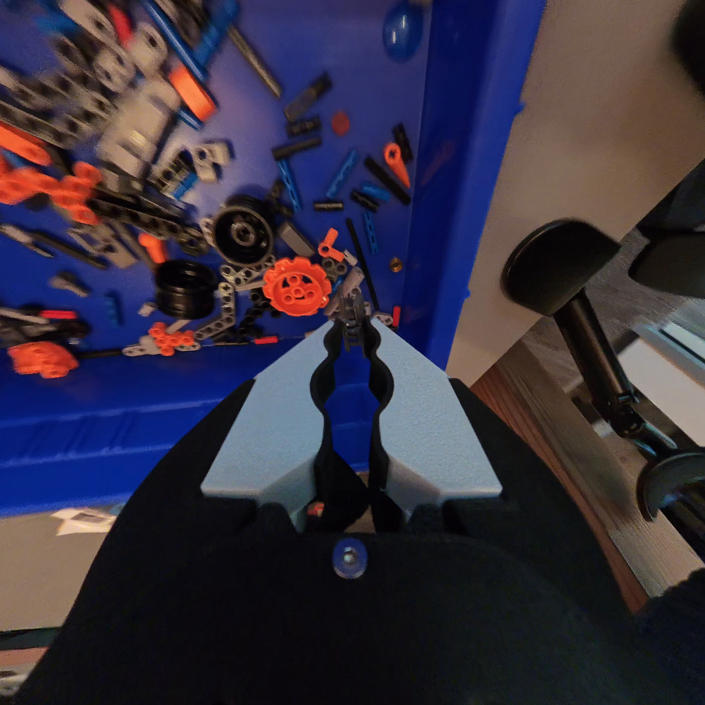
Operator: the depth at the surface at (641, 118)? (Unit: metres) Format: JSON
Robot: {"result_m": 0.153}
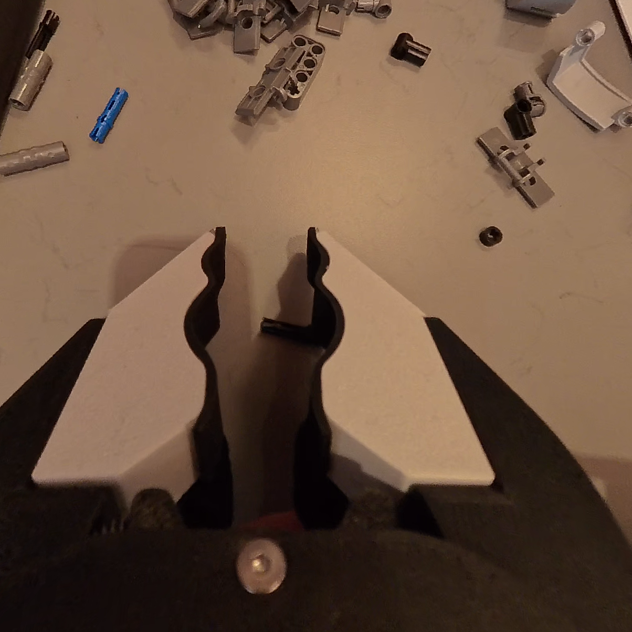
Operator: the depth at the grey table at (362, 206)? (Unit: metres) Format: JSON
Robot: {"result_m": 0.169}
